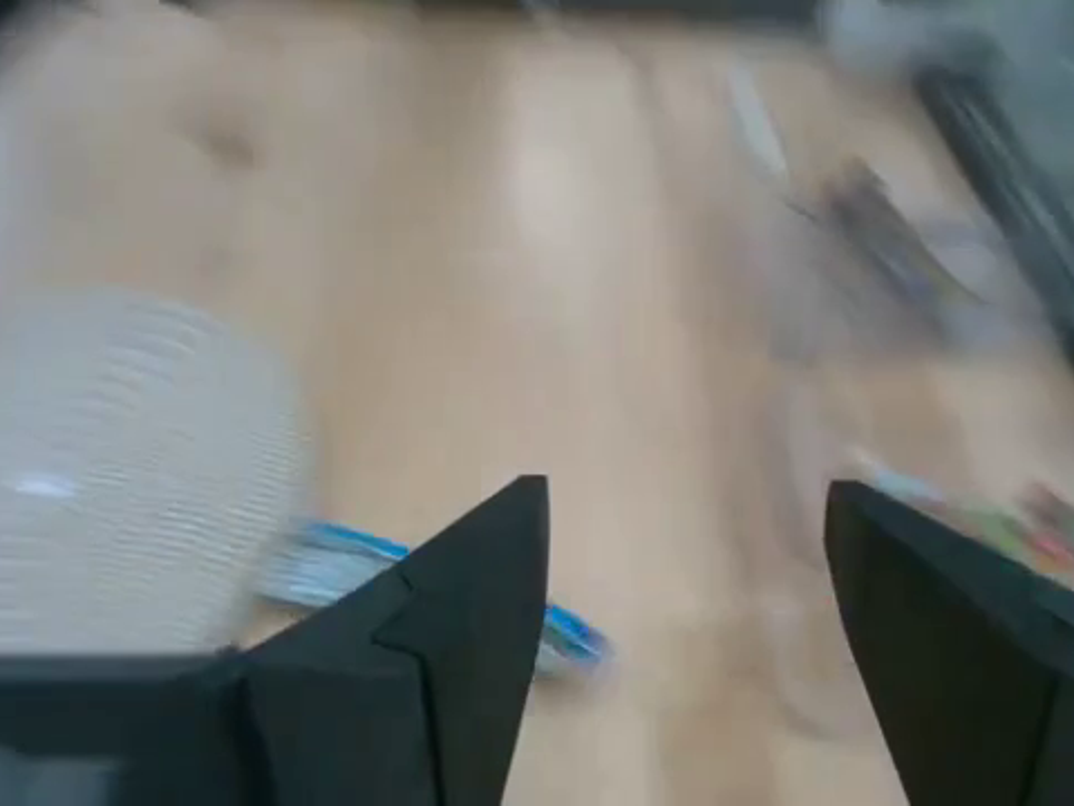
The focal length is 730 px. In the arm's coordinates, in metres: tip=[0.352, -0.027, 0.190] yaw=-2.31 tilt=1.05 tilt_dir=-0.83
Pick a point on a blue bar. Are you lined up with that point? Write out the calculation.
Blue bar: pixel (334, 549)
Spot straight below the gripper: (569, 794)
Error right in the picture ≈ -0.096 m
Error up in the picture ≈ 0.076 m
Picture right, in the arm's axes = (cos(yaw), sin(yaw)) = (cos(-2.31), sin(-2.31)) = (-0.674, -0.739)
Picture up, in the arm's axes = (-sin(yaw), cos(yaw)) = (0.739, -0.674)
Move = error right × picture right + error up × picture up = -0.096 × (-0.674, -0.739) + 0.076 × (0.739, -0.674) = (0.121, 0.020) m
Goal = tip + move = (0.352, -0.027) + (0.121, 0.020) = (0.473, -0.007) m
Length of the move = √(0.121² + 0.020²) = 0.123 m
Lined up (within 0.02 m)? 0.123 ≥ 0.02, so no
